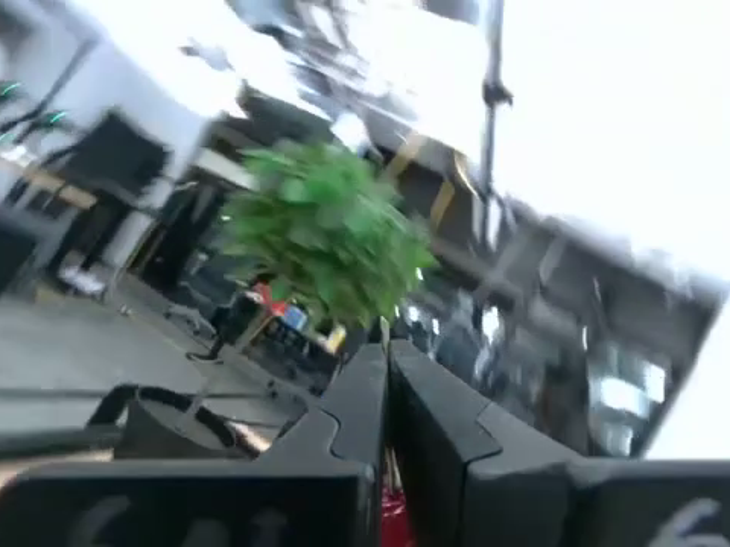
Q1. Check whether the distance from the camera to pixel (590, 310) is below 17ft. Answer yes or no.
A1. yes

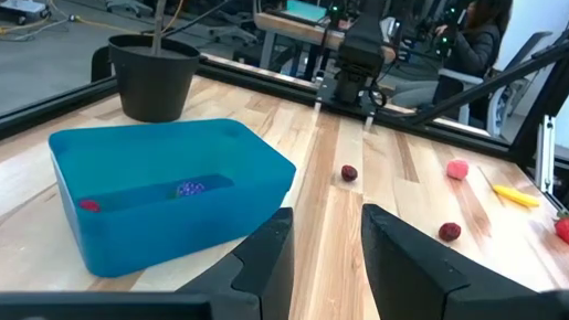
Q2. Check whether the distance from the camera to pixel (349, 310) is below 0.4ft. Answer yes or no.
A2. no

